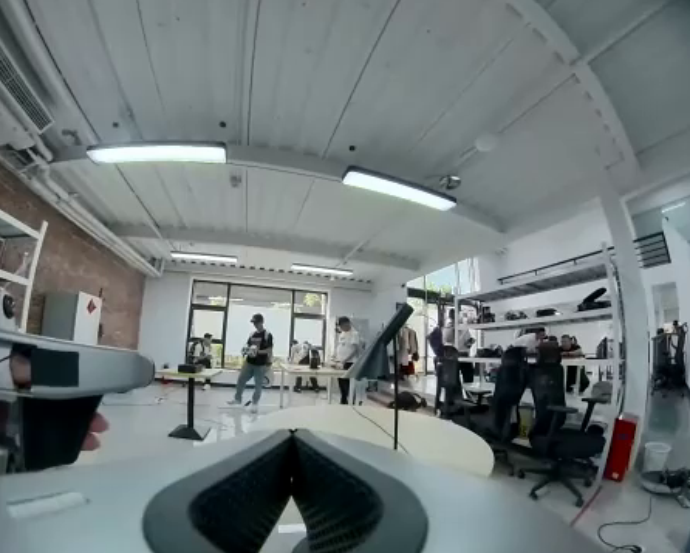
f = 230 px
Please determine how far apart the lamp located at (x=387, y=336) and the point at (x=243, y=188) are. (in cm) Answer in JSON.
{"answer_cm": 210.7}
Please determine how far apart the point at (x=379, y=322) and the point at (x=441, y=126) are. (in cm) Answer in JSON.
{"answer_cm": 366.7}
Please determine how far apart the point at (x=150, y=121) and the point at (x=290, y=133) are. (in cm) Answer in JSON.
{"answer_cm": 100.8}
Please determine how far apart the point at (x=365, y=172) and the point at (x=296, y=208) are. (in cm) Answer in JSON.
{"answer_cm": 112.4}
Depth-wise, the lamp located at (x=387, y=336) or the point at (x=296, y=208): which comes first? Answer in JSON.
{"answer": "lamp located at (x=387, y=336)"}
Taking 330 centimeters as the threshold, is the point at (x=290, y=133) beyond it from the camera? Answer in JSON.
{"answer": false}
